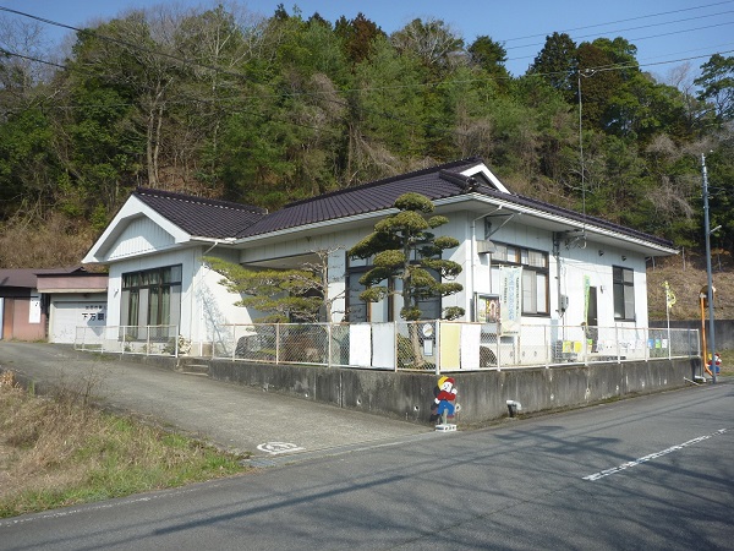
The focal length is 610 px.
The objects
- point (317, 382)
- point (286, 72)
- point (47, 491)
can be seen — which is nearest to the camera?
point (47, 491)

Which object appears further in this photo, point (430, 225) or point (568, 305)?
point (568, 305)

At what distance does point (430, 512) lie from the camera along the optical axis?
5004 millimetres

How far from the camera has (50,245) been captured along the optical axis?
33219 millimetres

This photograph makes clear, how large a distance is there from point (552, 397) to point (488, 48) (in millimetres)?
42178

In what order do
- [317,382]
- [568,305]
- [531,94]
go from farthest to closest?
[531,94], [568,305], [317,382]

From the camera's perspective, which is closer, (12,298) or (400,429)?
(400,429)

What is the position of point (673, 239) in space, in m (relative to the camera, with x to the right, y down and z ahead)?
(17.57, -2.07, 34.72)

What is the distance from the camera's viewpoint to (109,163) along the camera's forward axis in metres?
33.4

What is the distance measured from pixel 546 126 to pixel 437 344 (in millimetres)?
31045

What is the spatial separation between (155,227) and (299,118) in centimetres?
1330

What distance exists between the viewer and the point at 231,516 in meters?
5.09

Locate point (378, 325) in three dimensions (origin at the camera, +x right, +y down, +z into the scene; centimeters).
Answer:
(20, 86, 1050)

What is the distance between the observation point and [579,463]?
6.84 m

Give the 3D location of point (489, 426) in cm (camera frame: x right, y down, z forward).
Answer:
(200, 246, 984)

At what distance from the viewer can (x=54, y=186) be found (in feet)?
113

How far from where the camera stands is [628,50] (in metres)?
46.8

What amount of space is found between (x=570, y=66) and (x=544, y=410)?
39355 millimetres

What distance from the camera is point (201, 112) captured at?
111 ft

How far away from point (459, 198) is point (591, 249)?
6.42 metres

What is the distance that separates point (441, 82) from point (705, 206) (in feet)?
74.0

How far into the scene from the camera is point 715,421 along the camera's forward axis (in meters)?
9.84

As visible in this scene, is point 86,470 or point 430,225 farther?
point 430,225
